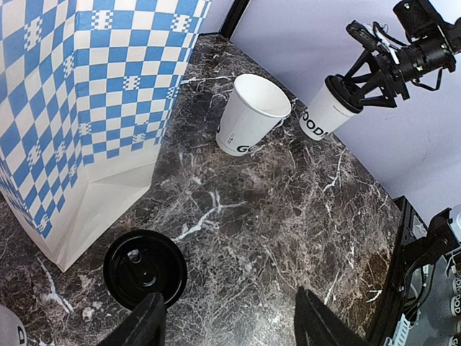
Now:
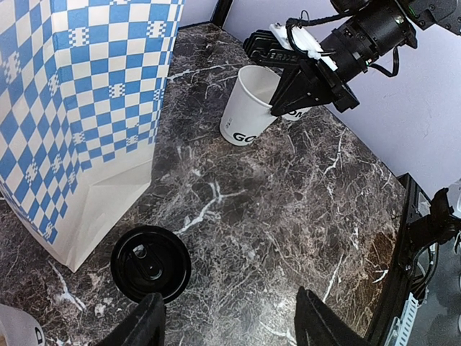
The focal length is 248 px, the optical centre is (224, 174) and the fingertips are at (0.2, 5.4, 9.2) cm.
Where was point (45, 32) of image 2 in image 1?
[70, 8]
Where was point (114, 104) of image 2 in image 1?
[126, 97]
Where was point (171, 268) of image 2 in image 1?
[165, 276]
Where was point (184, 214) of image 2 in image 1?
[182, 221]
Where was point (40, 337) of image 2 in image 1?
[22, 337]
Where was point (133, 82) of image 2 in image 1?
[149, 76]
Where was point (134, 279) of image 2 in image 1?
[126, 284]
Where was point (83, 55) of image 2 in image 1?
[103, 40]
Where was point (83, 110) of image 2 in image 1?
[94, 99]
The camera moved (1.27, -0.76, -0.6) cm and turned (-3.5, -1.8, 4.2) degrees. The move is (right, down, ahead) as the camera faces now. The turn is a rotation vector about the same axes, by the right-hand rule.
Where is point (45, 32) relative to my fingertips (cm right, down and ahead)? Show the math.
Match in image 1: (70, 8)
Lens distortion: too large to triangulate
Depth by eye: about 8.5 cm
Right of the camera: about -8.8 cm
Down from the camera: about -6.9 cm
Offset = (right, down, depth) - fingertips = (-8.8, -6.9, 8.5) - (0.2, 5.4, 9.2) = (-9.0, -12.3, -0.7) cm
Between the fingers? no
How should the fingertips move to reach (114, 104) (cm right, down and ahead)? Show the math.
Match in image 1: (126, 97)
Lens distortion: too large to triangulate
Depth by eye: about 16.4 cm
Right of the camera: about -8.1 cm
Down from the camera: about -5.1 cm
Offset = (right, down, depth) - fingertips = (-8.1, -5.1, 16.4) - (0.2, 5.4, 9.2) = (-8.3, -10.5, 7.2) cm
Between the fingers? no
